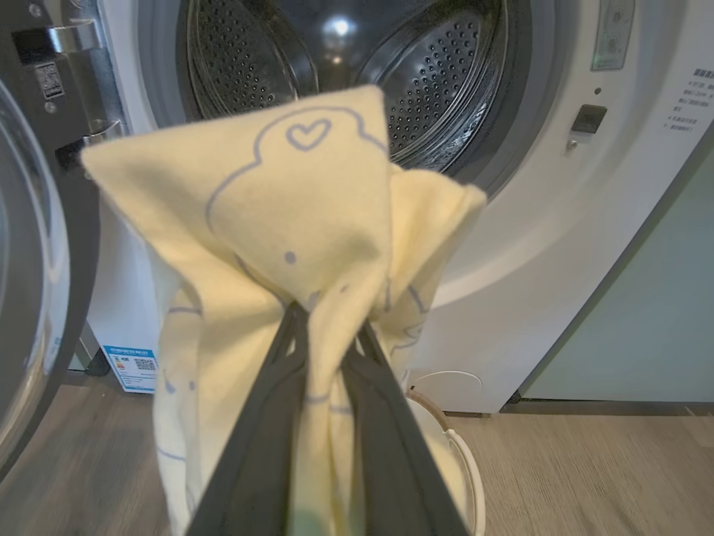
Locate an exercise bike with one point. This image doesn't seem to have an exercise bike in it.
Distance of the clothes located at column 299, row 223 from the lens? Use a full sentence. The scene depth at the clothes located at column 299, row 223 is 8.0 centimeters.
